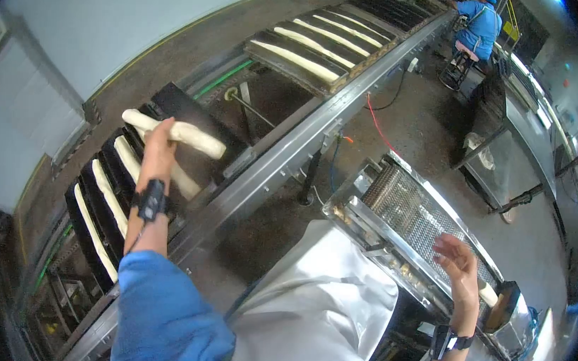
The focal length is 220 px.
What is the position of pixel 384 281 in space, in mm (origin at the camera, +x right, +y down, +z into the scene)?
(339, 353, 652)

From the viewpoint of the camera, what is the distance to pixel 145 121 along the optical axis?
0.45 metres

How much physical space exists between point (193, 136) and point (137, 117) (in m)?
0.20

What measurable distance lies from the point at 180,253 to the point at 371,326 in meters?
0.55

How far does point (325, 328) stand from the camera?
0.869ft

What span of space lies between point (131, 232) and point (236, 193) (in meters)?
0.27

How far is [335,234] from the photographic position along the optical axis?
65.3 cm

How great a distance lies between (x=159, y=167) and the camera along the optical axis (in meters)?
0.34

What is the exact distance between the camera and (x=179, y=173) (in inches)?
18.07

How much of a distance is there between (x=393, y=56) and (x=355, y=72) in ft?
0.97

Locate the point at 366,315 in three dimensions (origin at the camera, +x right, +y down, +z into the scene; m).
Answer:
(0.224, 0.384, 0.505)

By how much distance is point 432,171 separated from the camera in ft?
4.85

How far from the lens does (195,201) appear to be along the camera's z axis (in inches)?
17.42

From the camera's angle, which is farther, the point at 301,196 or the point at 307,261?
the point at 301,196

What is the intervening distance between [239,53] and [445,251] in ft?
2.73

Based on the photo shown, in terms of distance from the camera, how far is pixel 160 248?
0.31 metres

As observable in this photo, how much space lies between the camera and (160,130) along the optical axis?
0.36 meters

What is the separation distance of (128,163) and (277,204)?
3.151 feet

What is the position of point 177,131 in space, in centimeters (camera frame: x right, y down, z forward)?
(-25.3, -11.3, 44.1)
